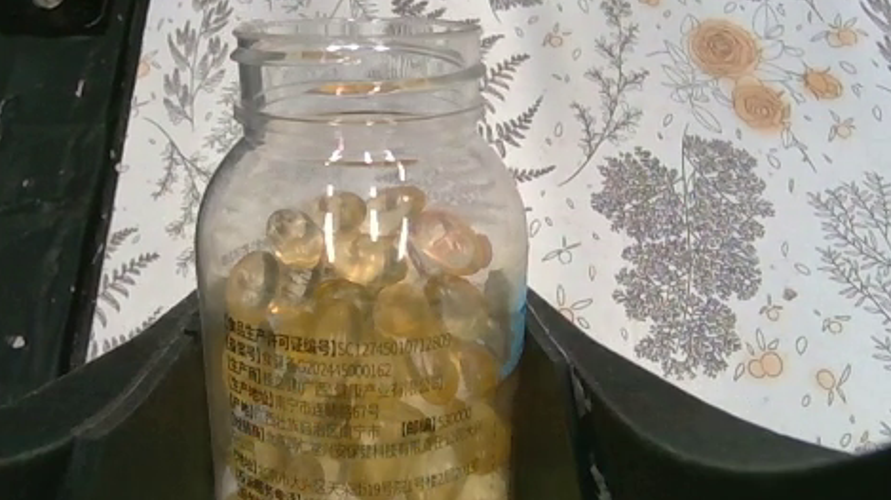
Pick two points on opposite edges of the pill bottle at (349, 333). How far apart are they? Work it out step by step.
Real span ≈ 4.6 cm
Opposite edges: (204, 333), (521, 333)
Span in pixels = 521 - 204 = 317 px
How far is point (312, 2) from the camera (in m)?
0.45
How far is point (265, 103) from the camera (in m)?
0.10
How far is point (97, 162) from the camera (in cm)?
40.9
